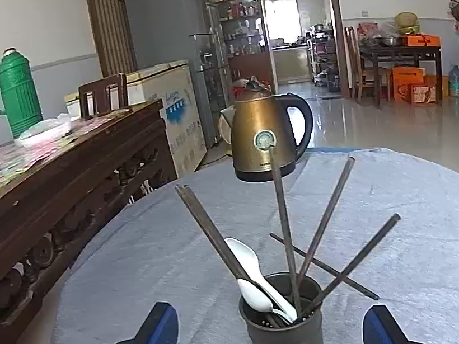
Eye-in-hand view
Q: Determine whether the brass-coloured kettle is wider than 30 centimeters. True or false?
A: False
Q: Tell me the distance from the camera to the grey-blue cloth. Answer in centimetres.
A: Roughly 43 centimeters
Q: Let me know the depth of the brass-coloured kettle. Answer in centimetres.
A: Roughly 77 centimeters
Q: What is the Euclidean distance between the grey-blue cloth seen at (455,273) and the carved wooden sideboard seen at (26,235) in centimetres?
A: Roughly 69 centimeters
